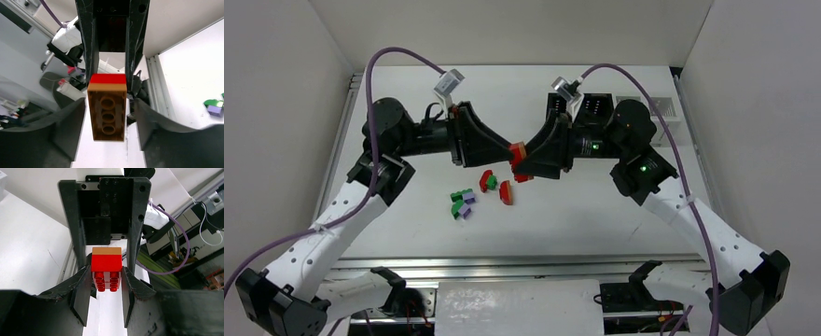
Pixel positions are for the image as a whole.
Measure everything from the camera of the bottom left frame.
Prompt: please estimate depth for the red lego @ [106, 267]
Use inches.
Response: 5.5 inches

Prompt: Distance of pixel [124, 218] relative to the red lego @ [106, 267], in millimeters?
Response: 81 millimeters

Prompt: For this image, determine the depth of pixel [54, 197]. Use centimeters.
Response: 70.3 centimeters

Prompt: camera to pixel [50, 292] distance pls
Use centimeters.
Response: 7.4 centimeters

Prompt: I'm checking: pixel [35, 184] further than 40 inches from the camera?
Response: no

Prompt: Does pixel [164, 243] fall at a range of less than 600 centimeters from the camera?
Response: yes

